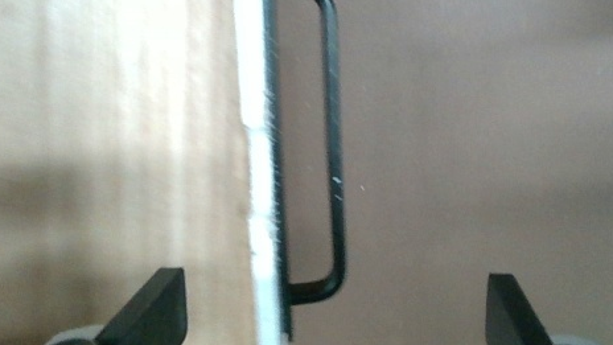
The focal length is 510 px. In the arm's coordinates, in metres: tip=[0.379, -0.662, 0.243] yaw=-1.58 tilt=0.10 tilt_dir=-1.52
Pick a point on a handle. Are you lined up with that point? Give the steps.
Handle: pixel (316, 291)
Going straight down, the gripper lands at: (324, 161)
Gap right in the picture ≈ -0.008 m
Gap up in the picture ≈ -0.051 m
Picture right, in the arm's axes = (cos(yaw), sin(yaw)) = (cos(-1.58), sin(-1.58)) = (-0.009, -1.000)
Picture up, in the arm's axes = (-sin(yaw), cos(yaw)) = (1.000, -0.009)
Move = gap right * picture right + gap up * picture up = -0.008 * (-0.009, -1.000) + (-0.051) * (1.000, -0.009) = (-0.051, 0.008) m
Goal = tip + move = (0.379, -0.662) + (-0.051, 0.008) = (0.328, -0.654) m
Distance to move = sqrt((-0.051)^2 + 0.008^2) = 0.052 m
Lined up (within 0.02 m)? 0.052 >= 0.02, so no
